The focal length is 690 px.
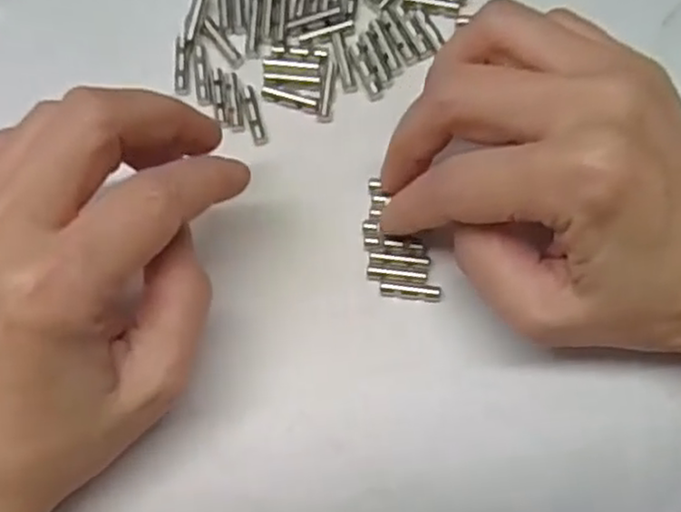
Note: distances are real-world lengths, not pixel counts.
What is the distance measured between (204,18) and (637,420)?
202mm

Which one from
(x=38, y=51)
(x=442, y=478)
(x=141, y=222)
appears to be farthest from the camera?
(x=38, y=51)

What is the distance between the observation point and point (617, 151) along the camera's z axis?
0.170 meters

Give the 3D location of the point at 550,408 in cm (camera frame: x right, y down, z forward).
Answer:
(6.9, 5.1, 22.0)

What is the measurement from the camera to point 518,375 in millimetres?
224

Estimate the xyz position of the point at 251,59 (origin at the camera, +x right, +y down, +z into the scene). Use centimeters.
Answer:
(-3.1, -6.6, 25.7)

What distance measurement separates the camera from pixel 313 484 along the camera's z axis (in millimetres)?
218

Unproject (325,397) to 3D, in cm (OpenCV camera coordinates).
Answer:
(-0.5, 4.8, 22.6)

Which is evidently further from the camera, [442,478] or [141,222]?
[442,478]

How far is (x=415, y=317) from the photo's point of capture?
0.232 metres

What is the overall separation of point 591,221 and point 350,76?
0.368 ft

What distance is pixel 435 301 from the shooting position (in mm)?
232

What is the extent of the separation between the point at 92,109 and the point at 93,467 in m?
0.097

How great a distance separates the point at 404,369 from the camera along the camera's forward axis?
0.227 m

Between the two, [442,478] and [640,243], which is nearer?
[640,243]

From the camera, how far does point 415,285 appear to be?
0.762 feet

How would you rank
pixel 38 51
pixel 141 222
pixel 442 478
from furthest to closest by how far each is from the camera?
pixel 38 51 → pixel 442 478 → pixel 141 222

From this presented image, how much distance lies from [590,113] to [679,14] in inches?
4.30

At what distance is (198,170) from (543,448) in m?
0.137

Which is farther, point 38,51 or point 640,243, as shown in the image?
point 38,51

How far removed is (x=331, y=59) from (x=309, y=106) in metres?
0.018

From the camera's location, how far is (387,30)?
0.842 ft

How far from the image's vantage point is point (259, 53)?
0.257 meters
